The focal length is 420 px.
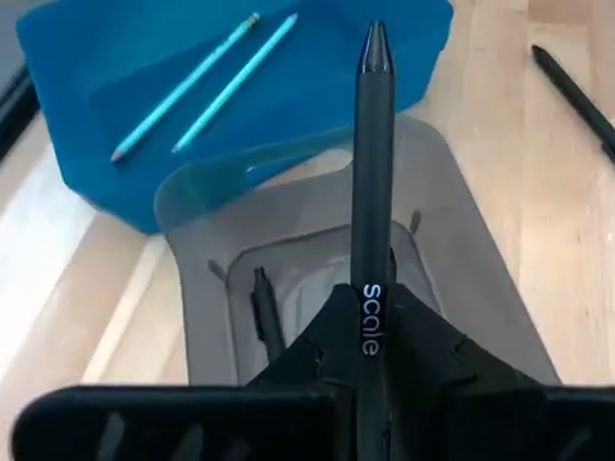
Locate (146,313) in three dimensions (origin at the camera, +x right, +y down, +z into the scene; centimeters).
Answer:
(-9.7, 5.0, 25.5)

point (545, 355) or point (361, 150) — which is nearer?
point (361, 150)

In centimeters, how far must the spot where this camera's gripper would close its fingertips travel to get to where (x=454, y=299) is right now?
14.7

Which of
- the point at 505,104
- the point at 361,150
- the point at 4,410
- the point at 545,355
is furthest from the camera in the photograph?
the point at 505,104

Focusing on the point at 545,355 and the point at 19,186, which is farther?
the point at 19,186

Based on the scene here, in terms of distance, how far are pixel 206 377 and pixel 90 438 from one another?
8.22 inches

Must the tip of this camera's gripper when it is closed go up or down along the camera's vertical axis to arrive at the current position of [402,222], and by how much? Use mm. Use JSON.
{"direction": "up", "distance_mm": 26}

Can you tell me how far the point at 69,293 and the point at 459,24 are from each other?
36.5cm

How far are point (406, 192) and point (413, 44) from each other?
0.092m

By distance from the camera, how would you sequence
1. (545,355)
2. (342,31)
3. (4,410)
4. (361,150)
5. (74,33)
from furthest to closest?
(342,31)
(74,33)
(4,410)
(545,355)
(361,150)

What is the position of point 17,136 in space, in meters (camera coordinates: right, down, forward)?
(-0.233, -0.076, 0.343)

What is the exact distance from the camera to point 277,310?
24.6cm

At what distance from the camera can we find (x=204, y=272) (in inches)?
10.36

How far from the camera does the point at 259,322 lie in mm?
242

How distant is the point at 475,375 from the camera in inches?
2.35

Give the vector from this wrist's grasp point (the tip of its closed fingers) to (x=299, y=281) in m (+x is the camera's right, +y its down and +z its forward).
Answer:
(-0.020, 0.011, 0.144)

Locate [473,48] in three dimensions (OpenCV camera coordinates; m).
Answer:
(0.137, -0.151, 0.336)

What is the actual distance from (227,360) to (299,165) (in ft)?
0.460

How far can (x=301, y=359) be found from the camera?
0.066 meters

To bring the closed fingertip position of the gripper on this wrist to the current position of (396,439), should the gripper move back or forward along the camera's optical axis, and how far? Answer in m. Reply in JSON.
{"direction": "back", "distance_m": 0.032}

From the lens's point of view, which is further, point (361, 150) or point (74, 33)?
point (74, 33)

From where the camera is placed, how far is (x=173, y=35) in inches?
14.08

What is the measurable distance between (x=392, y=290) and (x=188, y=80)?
0.302 meters

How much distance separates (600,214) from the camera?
0.250m

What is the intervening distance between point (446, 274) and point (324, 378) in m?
0.202

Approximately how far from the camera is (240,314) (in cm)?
24.7

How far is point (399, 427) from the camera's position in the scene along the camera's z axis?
0.244 ft
